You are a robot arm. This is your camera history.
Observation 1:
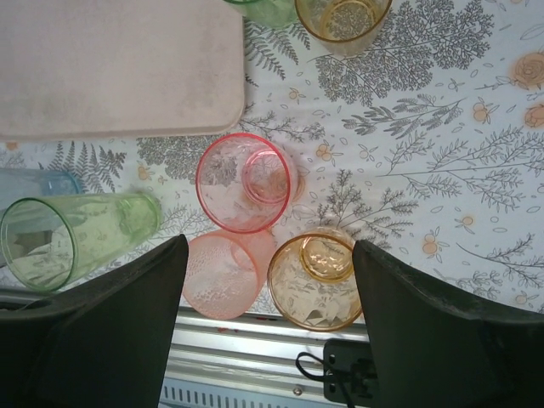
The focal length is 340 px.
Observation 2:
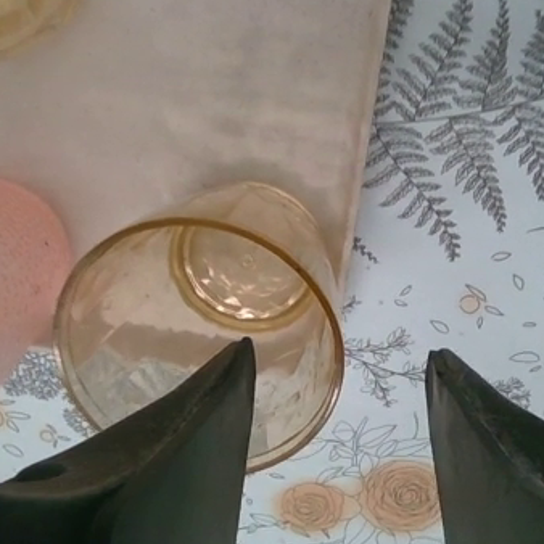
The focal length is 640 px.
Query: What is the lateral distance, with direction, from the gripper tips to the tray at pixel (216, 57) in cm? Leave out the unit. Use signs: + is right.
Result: -4
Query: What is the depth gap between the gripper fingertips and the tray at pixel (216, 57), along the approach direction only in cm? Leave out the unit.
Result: 11
